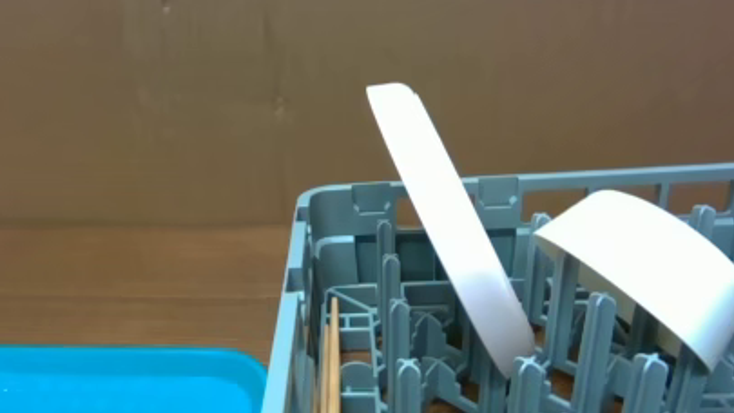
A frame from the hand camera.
What depth would a depth sensor at the camera report for point (727, 2)?
555 mm
What depth would a depth sensor at the camera report for point (604, 383)?
327 mm
What depth would a depth sensor at the camera report for point (604, 201)?
347 mm
What depth would a depth sensor at the camera report for point (46, 247)?
603 mm
What depth would a depth sensor at the camera report for point (589, 144)?
607 mm
